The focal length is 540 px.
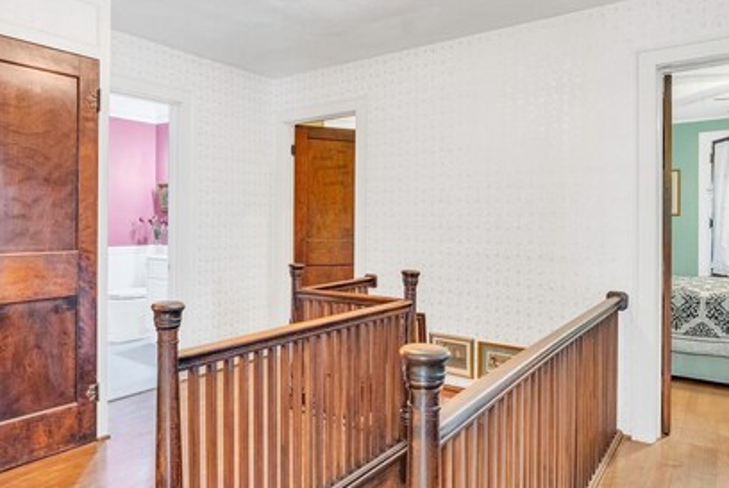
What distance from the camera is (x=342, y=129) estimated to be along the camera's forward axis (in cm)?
515

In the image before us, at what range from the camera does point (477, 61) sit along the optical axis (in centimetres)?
391

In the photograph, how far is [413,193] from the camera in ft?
13.9

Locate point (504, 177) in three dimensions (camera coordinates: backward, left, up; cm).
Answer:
(-385, -94, 46)

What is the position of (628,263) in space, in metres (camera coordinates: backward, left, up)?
(-3.45, -1.54, -0.11)

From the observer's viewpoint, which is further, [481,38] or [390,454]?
[481,38]

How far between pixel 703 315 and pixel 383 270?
2.41 metres

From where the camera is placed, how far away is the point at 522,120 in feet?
12.4

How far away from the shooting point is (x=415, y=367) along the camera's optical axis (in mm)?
1115

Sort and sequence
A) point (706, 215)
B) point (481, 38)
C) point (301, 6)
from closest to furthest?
point (301, 6) < point (481, 38) < point (706, 215)

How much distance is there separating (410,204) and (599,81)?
4.90 ft

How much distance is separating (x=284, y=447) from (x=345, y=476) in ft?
1.62

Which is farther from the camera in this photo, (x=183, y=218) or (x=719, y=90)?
(x=719, y=90)

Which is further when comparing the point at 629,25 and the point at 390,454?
the point at 629,25

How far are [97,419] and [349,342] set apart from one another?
64.7 inches

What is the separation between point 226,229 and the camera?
14.8ft

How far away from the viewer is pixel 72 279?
2.82m

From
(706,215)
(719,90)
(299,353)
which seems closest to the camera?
(299,353)

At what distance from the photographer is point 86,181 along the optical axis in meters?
2.88

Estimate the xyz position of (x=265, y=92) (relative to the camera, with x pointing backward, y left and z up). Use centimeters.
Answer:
(-487, 93, 141)

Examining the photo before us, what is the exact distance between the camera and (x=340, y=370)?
8.01 feet

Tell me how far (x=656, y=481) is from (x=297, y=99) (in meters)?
3.73

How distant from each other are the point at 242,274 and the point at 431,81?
224cm
